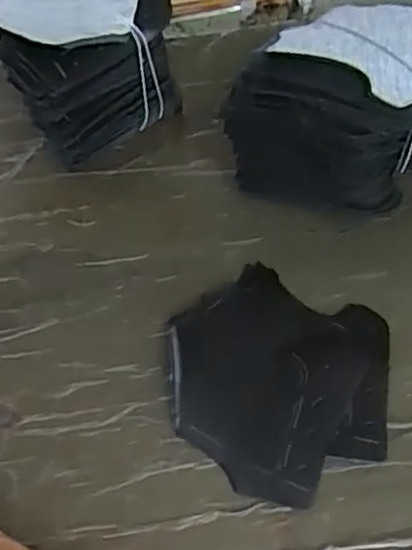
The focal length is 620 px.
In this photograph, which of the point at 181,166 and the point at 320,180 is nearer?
the point at 320,180

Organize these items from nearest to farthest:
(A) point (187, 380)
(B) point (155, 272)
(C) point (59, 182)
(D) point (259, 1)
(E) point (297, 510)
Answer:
(E) point (297, 510) < (A) point (187, 380) < (B) point (155, 272) < (C) point (59, 182) < (D) point (259, 1)

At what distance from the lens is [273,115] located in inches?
16.40

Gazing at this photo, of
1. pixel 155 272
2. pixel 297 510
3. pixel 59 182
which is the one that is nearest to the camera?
pixel 297 510

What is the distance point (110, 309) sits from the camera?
16.07 inches

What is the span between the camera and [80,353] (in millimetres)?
387

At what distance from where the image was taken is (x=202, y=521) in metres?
0.324

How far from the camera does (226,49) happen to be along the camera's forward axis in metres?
0.561

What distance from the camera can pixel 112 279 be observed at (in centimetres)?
42.5

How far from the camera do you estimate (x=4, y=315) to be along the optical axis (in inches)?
15.98

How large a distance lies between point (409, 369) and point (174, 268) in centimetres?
16.7

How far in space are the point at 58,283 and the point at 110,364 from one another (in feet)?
0.243

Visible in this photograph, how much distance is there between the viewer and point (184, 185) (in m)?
0.479

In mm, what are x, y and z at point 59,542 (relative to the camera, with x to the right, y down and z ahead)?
(-78, 142, 316)

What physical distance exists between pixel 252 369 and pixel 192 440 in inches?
2.18

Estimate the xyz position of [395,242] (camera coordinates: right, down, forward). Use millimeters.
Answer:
(131, -21, 435)

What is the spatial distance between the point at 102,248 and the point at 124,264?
22 mm

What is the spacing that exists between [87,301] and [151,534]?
16.0cm

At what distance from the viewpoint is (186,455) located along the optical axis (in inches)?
13.65

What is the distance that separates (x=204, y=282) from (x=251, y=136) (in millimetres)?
104

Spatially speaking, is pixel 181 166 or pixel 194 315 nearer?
pixel 194 315

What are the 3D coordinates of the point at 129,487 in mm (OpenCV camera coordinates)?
(-43, 118, 335)
